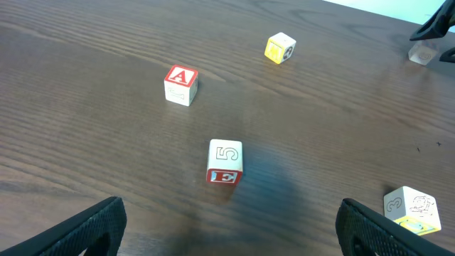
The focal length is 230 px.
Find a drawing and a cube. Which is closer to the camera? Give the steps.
Drawing: at (397, 201), depth ≈ 21.6 cm
Cube: at (180, 80), depth ≈ 25.1 cm
Depths: 21.6 < 25.1
Answer: drawing
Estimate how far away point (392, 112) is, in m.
0.322
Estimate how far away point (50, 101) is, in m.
0.247
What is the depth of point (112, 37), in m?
0.327
